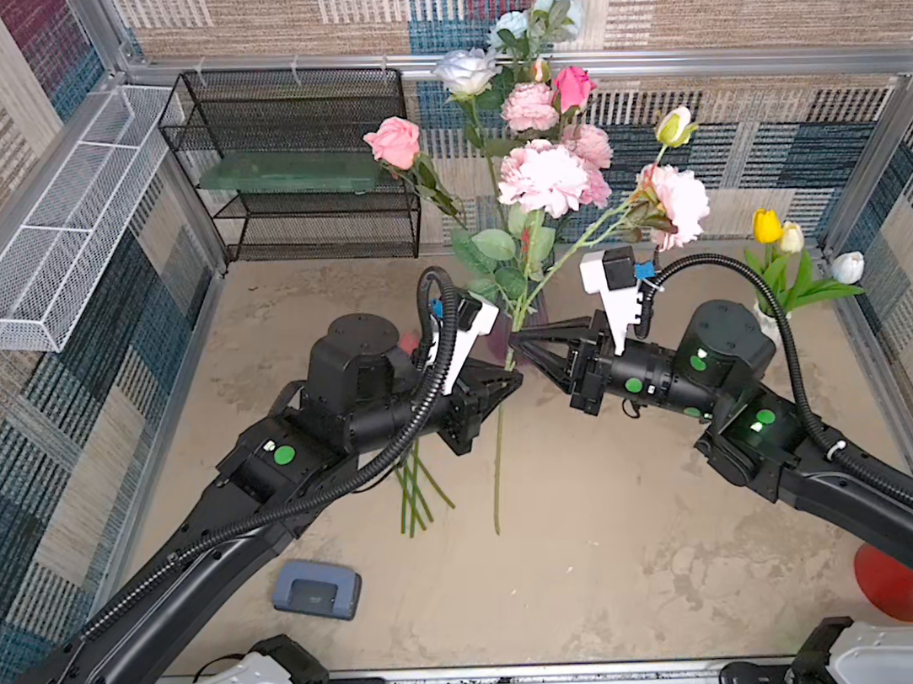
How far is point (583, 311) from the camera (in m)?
1.15
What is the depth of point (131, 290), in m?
0.99
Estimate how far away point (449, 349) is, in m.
0.41
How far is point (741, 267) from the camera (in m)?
0.59
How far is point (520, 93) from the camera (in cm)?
80.0
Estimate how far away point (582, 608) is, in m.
0.83
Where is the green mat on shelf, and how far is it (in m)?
(249, 170), 0.995 m
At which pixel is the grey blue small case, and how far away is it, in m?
(321, 589), 0.822 m
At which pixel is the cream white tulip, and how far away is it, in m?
(792, 238), 0.828 m
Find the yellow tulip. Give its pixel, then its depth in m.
(767, 228), 0.833 m
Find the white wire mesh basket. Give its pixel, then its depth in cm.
(90, 192), 83.2 cm
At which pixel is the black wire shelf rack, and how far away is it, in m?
(286, 157), 1.089 m
